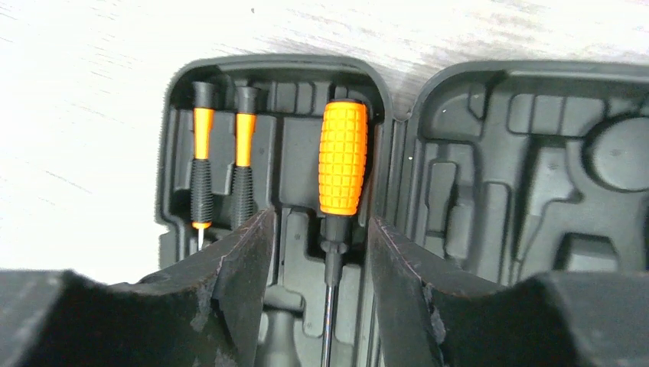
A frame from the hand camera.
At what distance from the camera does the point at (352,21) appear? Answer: 20.6 cm
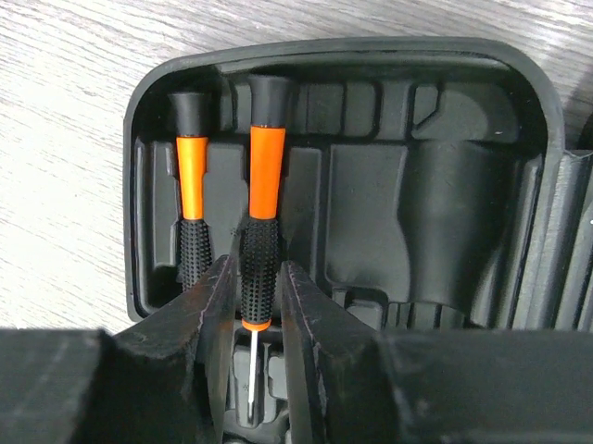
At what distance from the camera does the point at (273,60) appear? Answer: 12.9 cm
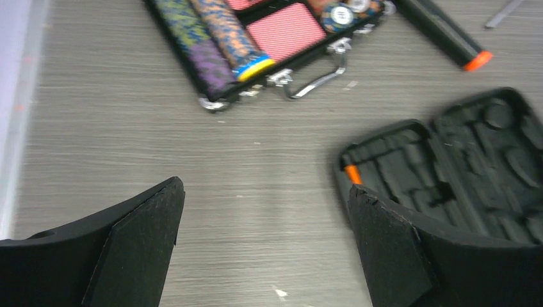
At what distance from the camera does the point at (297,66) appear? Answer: 36.9 cm
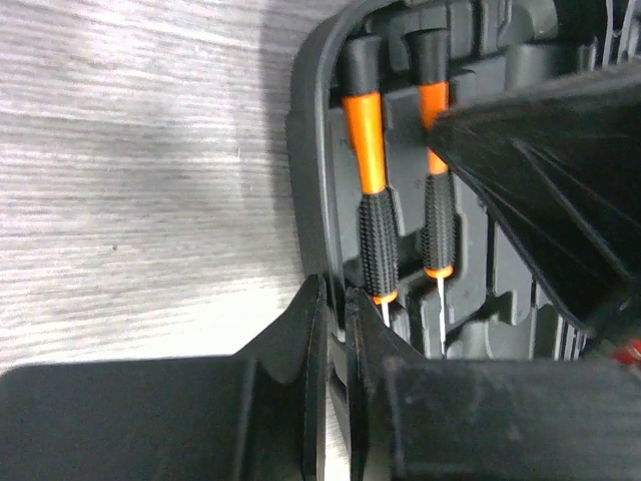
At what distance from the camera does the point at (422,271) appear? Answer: 17.5 cm
